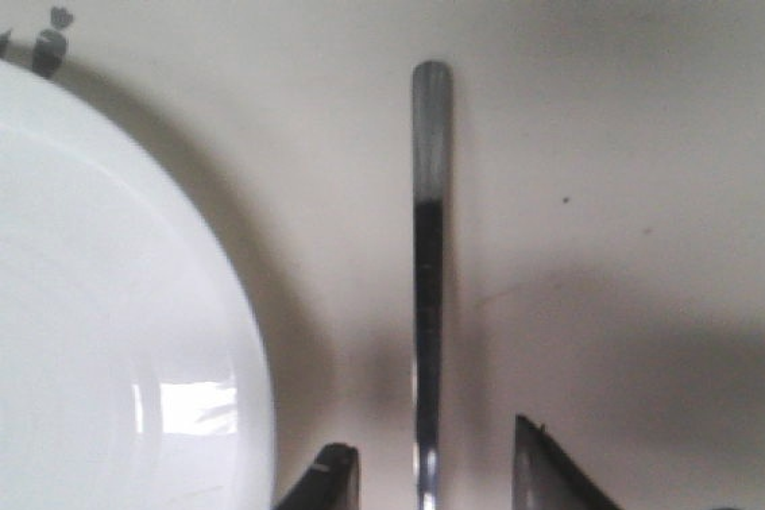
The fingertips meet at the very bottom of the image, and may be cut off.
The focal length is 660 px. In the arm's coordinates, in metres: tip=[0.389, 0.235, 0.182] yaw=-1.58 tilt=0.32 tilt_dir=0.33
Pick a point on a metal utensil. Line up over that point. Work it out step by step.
Metal utensil: at (429, 84)
Where the gripper would land: (466, 419)
Offset right in the picture ≈ -0.007 m
Offset up in the picture ≈ 0.084 m
Picture right, in the arm's axes = (cos(yaw), sin(yaw)) = (cos(-1.58), sin(-1.58)) = (-0.009, -1.000)
Picture up, in the arm's axes = (-sin(yaw), cos(yaw)) = (1.000, -0.009)
Move = offset right · picture right + offset up · picture up = -0.007 · (-0.009, -1.000) + 0.084 · (1.000, -0.009) = (0.084, 0.006) m
Target = tip + move = (0.389, 0.235) + (0.084, 0.006) = (0.473, 0.241) m
Distance to move = √(0.084² + 0.006²) = 0.084 m
Lined up to begin with (within 0.02 m)? 0.084 ≥ 0.02, so no
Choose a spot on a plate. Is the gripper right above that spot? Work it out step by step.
Plate: at (136, 410)
Where the gripper would land: (466, 419)
Offset right in the picture ≈ -0.085 m
Offset up in the picture ≈ 0.004 m
Picture right, in the arm's axes = (cos(yaw), sin(yaw)) = (cos(-1.58), sin(-1.58)) = (-0.009, -1.000)
Picture up, in the arm's axes = (-sin(yaw), cos(yaw)) = (1.000, -0.009)
Move = offset right · picture right + offset up · picture up = -0.085 · (-0.009, -1.000) + 0.004 · (1.000, -0.009) = (0.005, 0.085) m
Target = tip + move = (0.389, 0.235) + (0.005, 0.085) = (0.394, 0.320) m
Distance to move = √(0.005² + 0.085²) = 0.085 m
Lined up (within 0.02 m)? 0.085 ≥ 0.02, so no
